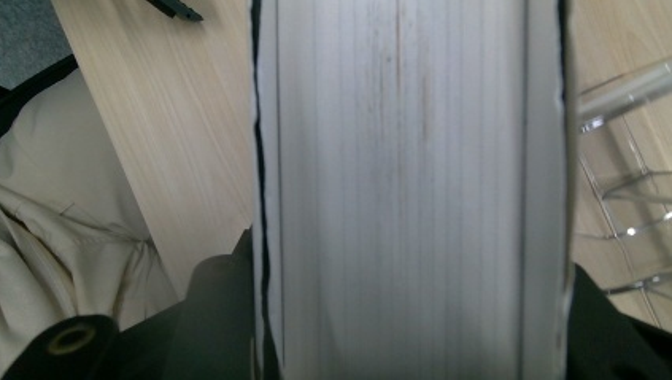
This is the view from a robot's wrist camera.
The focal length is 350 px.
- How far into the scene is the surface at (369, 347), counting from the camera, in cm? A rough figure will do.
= 6
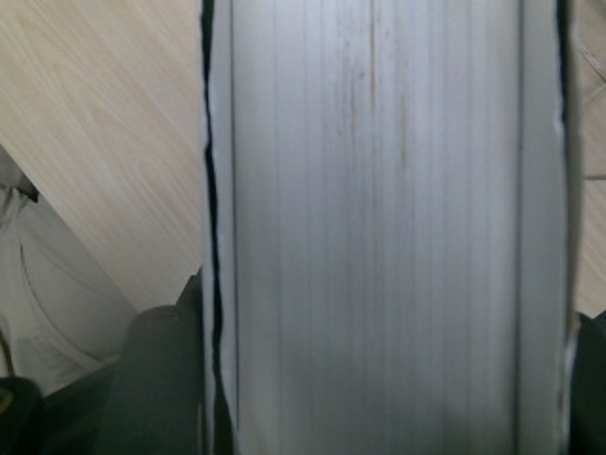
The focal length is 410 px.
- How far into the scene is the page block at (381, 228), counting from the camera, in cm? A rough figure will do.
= 6
